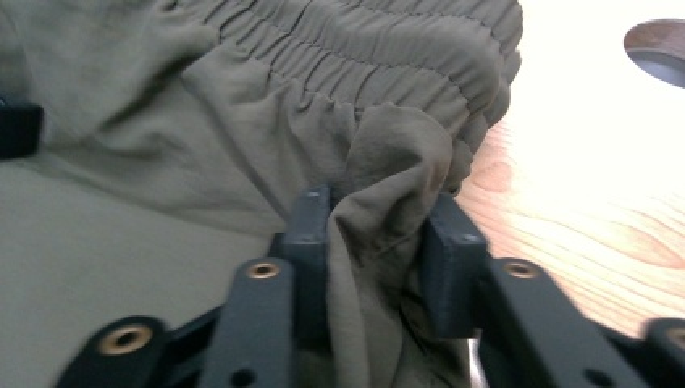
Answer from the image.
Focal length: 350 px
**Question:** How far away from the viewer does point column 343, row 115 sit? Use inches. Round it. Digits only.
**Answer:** 4

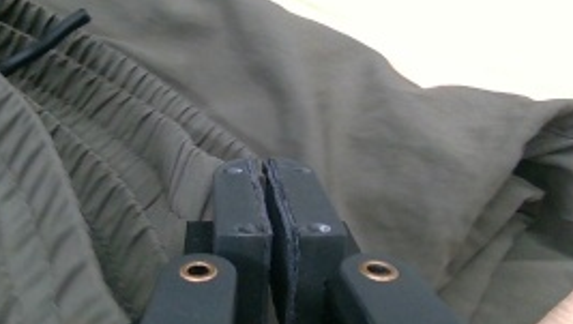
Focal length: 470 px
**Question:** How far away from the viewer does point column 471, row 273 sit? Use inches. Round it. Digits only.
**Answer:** 5

